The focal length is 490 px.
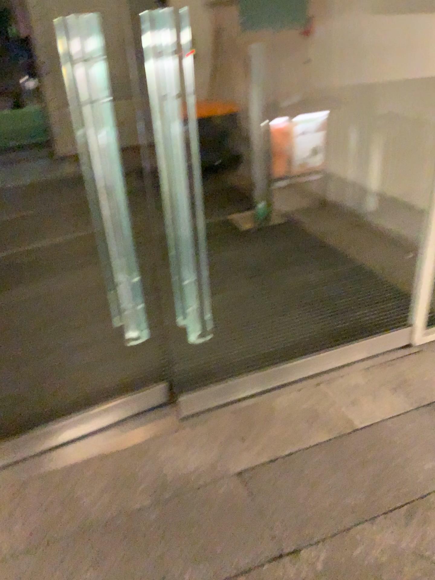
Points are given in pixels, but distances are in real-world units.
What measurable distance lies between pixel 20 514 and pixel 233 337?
134 centimetres

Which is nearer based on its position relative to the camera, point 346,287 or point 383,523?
point 383,523

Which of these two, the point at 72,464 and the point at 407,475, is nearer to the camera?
the point at 407,475

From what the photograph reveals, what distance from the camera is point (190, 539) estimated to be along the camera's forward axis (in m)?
1.60

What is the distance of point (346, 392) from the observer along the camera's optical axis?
221 centimetres

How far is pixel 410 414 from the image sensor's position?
206 cm

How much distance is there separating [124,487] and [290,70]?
148 inches

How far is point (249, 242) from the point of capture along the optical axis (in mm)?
3854

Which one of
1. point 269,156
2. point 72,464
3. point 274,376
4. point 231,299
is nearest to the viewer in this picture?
point 72,464

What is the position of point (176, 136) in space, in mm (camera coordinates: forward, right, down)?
(1577, -129, -480)

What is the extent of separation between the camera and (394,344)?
246 centimetres

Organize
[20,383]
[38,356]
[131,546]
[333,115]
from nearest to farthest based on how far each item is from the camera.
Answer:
[131,546] < [20,383] < [38,356] < [333,115]

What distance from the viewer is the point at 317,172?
14.3 ft

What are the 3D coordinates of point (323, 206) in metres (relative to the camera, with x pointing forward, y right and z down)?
(4.43, 0.98, -0.71)

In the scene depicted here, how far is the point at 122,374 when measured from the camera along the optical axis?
245 centimetres

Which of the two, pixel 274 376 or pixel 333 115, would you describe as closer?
pixel 274 376

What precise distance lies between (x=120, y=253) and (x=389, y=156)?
2.32 m

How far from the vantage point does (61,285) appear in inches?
134

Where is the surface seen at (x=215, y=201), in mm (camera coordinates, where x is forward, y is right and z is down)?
(4703, -12, -795)

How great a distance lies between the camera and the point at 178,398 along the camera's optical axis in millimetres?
2158

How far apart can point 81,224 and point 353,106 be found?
8.41 ft

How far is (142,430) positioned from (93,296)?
136 cm

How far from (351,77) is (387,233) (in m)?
1.18
